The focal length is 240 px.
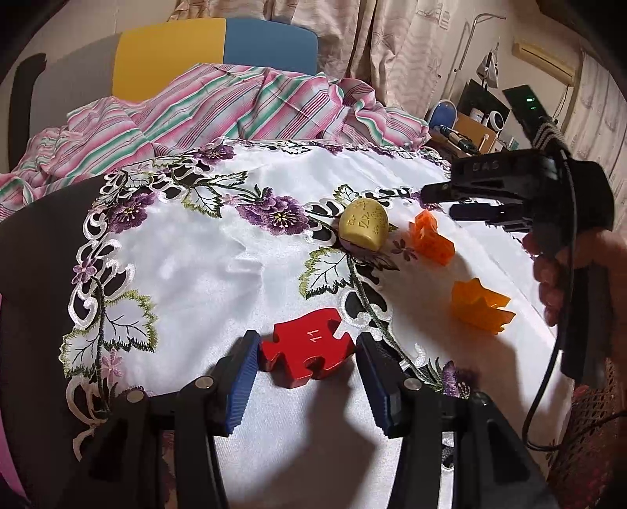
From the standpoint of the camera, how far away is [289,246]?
0.18m

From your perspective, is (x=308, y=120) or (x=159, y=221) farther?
(x=308, y=120)

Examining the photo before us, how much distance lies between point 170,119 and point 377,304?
0.56 m

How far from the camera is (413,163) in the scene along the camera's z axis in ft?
1.43

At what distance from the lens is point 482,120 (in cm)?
142.1

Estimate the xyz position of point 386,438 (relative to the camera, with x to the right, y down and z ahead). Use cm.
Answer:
(4.0, 8.4, 9.7)

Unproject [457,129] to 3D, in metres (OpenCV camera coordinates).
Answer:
(1.305, -1.260, 1.526)

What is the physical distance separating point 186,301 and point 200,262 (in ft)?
0.11

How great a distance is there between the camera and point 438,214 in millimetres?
295

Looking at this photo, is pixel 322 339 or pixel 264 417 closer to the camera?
pixel 264 417

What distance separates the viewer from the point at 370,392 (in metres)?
0.09

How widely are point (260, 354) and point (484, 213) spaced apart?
0.24m

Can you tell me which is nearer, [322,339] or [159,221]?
[322,339]

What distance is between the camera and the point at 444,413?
6.3cm

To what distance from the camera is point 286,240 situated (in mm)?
186

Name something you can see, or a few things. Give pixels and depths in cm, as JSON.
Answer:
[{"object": "embroidered white cloth", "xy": [196, 274], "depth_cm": 14.3}, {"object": "crumpled pink-and-green striped cloth", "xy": [196, 110], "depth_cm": 41.4}, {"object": "yellow rounded die", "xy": [363, 229], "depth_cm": 18.3}]

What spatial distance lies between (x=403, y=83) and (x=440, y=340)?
146.2 cm

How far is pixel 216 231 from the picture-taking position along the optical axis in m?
0.17
